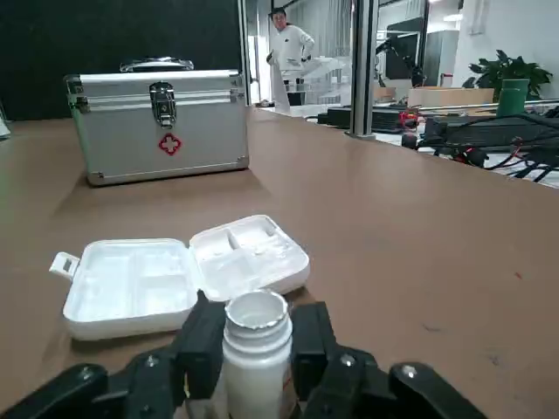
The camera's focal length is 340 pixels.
Poking the medicine bottle seen at x=255, y=350 so it drifts toward the potted plant seen at x=511, y=83: left or right side, as the camera sees it?
1) left
2) right
1
If the wrist camera were aimed at the potted plant seen at x=511, y=83, which way should it pan to aim at the medicine bottle seen at x=255, y=350, left or right?
1) right
2) left
2
Which side border of the image, right or left, has more space between it and the silver first-aid case seen at x=158, y=122?
1) right
2) left
1
Does `assert z(the medicine bottle seen at x=255, y=350) >= z(the potted plant seen at x=511, y=83)` pass, with z the distance along the camera's optical axis?
1) no
2) yes
1
If the medicine bottle seen at x=255, y=350 were perfectly sharp in this shot, would any blur on the potted plant seen at x=511, y=83 come from it being behind the focus or in front of the focus?
1) behind the focus
2) in front of the focus
1
